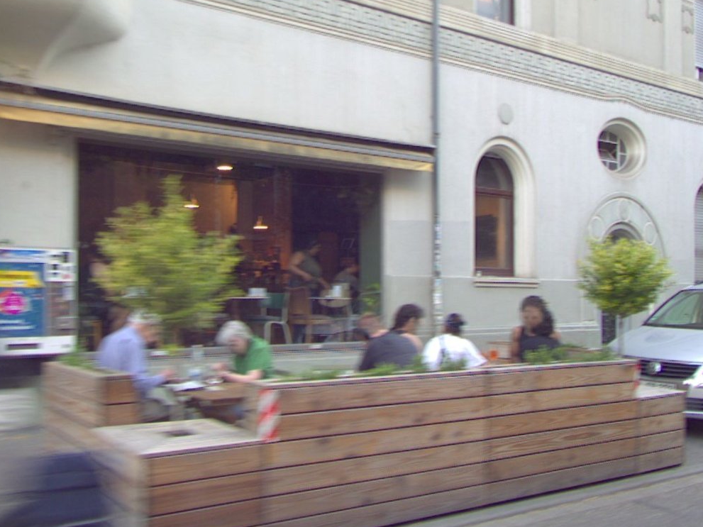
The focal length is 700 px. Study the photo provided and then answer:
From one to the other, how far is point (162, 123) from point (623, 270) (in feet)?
15.6

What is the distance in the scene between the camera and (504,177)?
39.4 feet

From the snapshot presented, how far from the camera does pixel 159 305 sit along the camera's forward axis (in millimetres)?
3937

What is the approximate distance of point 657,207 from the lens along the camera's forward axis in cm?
1411

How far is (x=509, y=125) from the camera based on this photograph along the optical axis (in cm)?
1157

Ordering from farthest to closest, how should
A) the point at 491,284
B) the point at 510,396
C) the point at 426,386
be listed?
the point at 491,284 > the point at 510,396 > the point at 426,386

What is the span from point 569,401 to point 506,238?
6583mm

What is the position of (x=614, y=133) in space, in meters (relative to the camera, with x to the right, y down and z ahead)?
(4.89, -2.35, 14.03)

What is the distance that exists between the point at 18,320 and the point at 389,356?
3234 mm

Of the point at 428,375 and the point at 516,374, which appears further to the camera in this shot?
the point at 516,374

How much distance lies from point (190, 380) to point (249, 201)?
32.1ft

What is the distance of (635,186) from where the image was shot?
13732 millimetres

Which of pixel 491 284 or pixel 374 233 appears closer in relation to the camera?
pixel 374 233

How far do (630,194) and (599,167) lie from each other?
106 centimetres

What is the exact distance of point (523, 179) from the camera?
38.8 ft

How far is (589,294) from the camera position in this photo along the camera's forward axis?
6.45 meters

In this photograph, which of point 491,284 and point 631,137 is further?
point 631,137

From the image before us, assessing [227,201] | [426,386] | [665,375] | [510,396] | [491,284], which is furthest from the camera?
[227,201]

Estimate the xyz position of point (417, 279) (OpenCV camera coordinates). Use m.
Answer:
(0.91, 0.23, 10.18)

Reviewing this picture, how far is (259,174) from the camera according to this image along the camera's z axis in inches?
558

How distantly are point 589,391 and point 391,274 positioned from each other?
4491mm

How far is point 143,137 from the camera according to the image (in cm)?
770

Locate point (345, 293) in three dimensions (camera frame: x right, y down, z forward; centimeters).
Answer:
(-11, 43, 1042)
